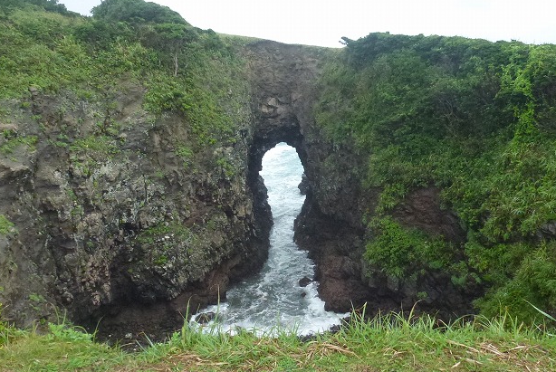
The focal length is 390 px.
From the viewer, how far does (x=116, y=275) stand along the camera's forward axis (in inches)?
602

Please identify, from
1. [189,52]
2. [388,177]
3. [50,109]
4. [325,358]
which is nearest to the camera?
[325,358]

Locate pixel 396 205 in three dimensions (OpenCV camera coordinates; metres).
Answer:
(5.04, 0.81, 16.54)

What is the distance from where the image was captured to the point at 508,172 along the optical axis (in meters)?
13.7

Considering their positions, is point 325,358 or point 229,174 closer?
point 325,358

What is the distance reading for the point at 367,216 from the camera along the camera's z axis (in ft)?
58.0

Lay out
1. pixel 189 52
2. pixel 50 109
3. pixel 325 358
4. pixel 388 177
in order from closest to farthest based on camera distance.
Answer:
pixel 325 358 → pixel 50 109 → pixel 388 177 → pixel 189 52

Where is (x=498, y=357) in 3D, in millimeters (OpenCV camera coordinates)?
(2220, 1732, 3900)

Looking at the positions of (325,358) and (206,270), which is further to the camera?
(206,270)

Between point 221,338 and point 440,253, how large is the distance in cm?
1218

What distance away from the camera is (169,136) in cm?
1725

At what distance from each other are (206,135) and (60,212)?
7.33m

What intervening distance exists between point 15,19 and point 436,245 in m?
19.8

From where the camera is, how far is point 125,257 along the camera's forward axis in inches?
602

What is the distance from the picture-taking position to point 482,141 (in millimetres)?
15364

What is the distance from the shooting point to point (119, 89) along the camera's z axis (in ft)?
55.1

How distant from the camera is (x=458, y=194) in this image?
1479 cm

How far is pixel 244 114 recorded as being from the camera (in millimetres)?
21862

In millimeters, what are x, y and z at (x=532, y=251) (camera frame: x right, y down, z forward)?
(7673, 1968, 11701)

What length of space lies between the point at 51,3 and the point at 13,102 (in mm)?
11763

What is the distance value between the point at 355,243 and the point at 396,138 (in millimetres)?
5433

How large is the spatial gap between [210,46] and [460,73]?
13.5 m

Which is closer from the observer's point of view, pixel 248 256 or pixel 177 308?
pixel 177 308
